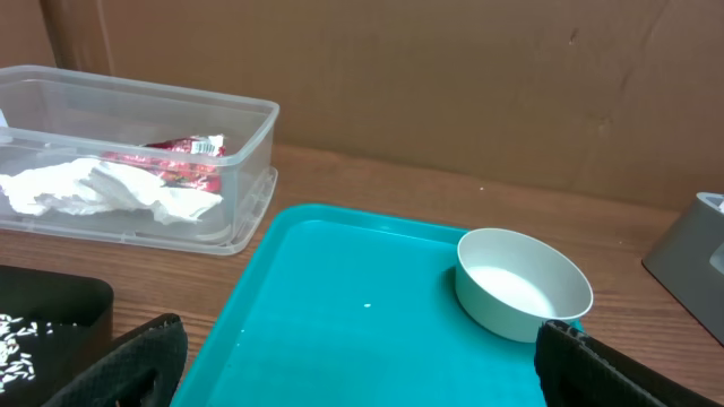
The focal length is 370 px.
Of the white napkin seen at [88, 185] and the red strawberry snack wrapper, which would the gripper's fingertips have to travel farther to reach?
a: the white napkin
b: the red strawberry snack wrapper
a
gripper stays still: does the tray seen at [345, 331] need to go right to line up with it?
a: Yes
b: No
a
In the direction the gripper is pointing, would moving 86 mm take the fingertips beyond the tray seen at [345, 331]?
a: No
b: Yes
a
